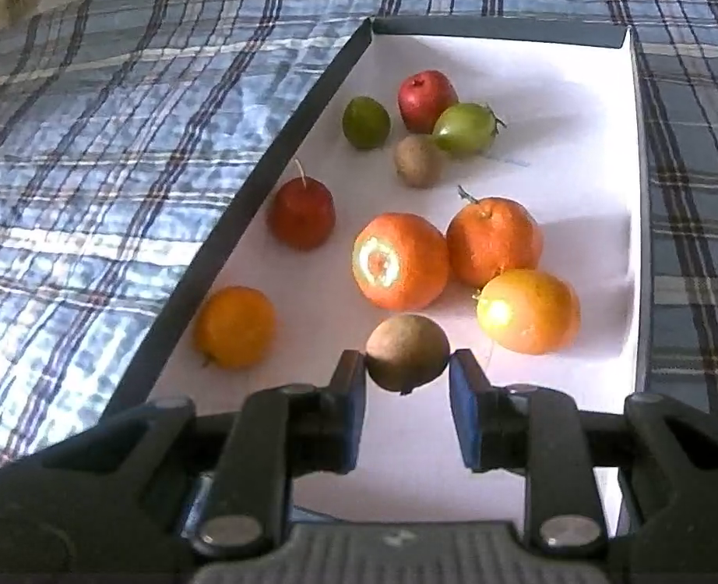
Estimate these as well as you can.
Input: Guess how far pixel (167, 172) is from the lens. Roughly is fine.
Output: about 35 centimetres
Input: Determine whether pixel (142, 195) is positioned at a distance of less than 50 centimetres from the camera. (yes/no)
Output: yes
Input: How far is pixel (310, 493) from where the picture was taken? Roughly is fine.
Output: about 20 centimetres
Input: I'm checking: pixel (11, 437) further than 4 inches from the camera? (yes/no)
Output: yes
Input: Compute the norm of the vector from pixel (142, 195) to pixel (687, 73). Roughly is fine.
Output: about 36 centimetres
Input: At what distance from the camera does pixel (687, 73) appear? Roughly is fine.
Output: about 32 centimetres
